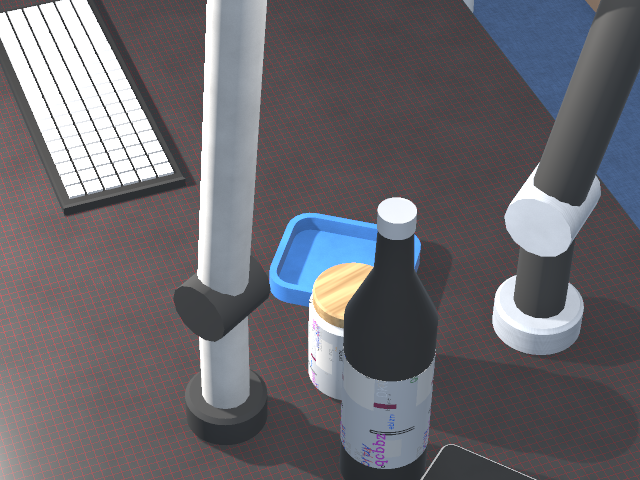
Q: In terms of distance from the camera, does the bottle @ 388,359 exceed the surface at 320,210?
(A) Yes
(B) No
A: (B)
Q: What's the 3D distance the bottle @ 388,359 to the keyboard @ 83,106?
(A) 0.89 m
(B) 0.62 m
A: (B)
Q: which is nearer, the keyboard @ 83,106 or the surface at 544,213
(A) the keyboard @ 83,106
(B) the surface at 544,213
A: (B)
Q: Estimate, in the real 3D scene, the distance from the surface at 481,163 to the surface at 77,173.
(A) 0.43 m
(B) 0.68 m
(C) 0.27 m
(D) 0.17 m
A: (A)
